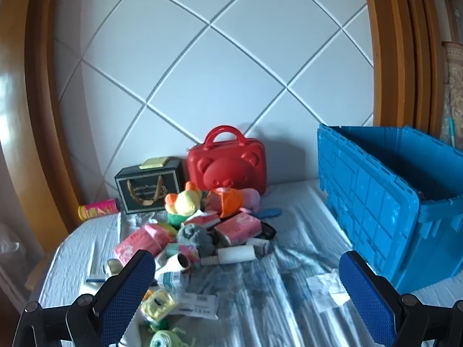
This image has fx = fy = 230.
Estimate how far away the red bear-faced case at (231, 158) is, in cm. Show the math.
Actual size ~ 29.2 cm
Opposite edges: (187, 156), (265, 160)
Size in the image = sqrt((265 - 187)**2 + (160 - 156)**2) = 78 px
Depth = focal length * actual size / size in the image = 230 * 29.2 / 78 = 86.1 cm
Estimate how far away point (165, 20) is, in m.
0.679
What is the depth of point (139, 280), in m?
0.091
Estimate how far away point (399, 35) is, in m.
0.680
